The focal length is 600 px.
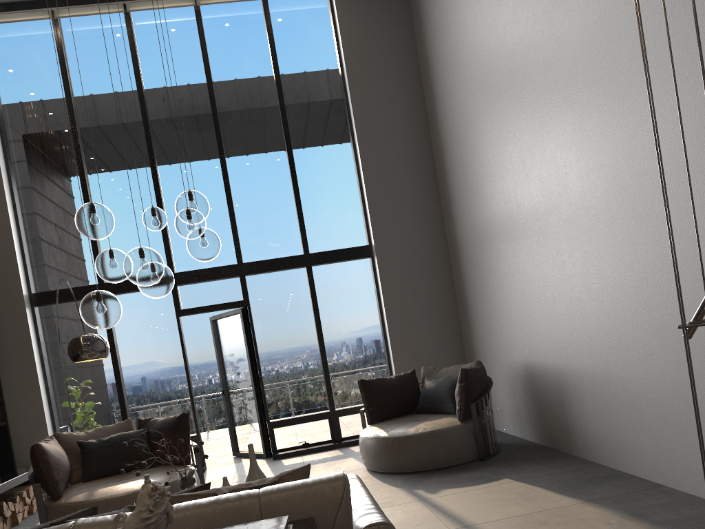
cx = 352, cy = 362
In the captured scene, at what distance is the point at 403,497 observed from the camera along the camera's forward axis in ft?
15.8

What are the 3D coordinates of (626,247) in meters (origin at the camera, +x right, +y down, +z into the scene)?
(1.83, -0.77, 4.04)

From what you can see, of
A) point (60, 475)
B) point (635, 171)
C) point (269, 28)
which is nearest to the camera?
point (635, 171)

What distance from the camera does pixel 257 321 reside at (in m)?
7.78

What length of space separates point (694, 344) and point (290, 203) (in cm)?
548

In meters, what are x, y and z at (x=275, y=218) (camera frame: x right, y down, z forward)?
(-0.99, -1.87, 7.80)

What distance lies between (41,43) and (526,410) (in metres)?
7.25

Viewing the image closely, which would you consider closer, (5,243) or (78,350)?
(78,350)

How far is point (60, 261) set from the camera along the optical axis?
24.5ft

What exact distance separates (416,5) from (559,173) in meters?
4.08

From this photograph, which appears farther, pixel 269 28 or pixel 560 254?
pixel 269 28

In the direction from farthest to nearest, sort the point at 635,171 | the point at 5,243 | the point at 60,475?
1. the point at 5,243
2. the point at 60,475
3. the point at 635,171

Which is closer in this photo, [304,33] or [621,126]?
[621,126]

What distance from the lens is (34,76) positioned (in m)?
7.42

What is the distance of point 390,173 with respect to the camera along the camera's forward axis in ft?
25.3

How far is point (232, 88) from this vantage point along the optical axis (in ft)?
25.3

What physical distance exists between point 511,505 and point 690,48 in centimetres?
291

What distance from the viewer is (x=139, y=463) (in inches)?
228

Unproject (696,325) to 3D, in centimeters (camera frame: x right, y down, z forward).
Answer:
(106, -11, 186)

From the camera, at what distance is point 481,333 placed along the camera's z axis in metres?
7.11

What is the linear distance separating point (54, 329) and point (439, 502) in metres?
5.45

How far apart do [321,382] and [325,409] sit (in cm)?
36

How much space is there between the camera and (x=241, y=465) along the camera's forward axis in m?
7.54
